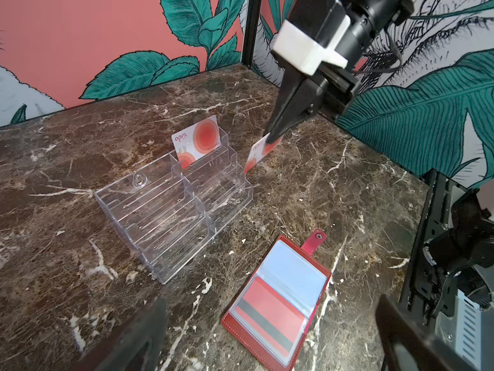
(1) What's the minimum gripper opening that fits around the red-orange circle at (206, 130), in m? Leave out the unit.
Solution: 0.042
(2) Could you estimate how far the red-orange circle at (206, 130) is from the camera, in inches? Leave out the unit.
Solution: 13.7
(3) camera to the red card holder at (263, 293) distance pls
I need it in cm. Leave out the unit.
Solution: 30.7
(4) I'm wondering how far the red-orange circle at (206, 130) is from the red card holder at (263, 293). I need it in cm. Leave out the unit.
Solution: 25.0
